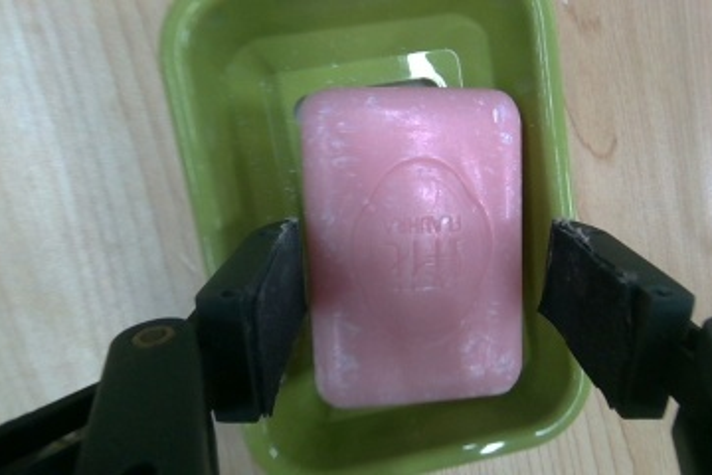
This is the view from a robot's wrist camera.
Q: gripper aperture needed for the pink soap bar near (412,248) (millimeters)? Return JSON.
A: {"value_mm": 44}
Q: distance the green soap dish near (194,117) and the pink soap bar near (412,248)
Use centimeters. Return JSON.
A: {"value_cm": 5.6}
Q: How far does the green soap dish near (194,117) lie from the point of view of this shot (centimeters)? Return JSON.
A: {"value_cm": 9.5}
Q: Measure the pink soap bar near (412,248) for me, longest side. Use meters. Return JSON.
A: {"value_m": 0.072}
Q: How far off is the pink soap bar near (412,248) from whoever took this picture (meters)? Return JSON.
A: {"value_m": 0.088}
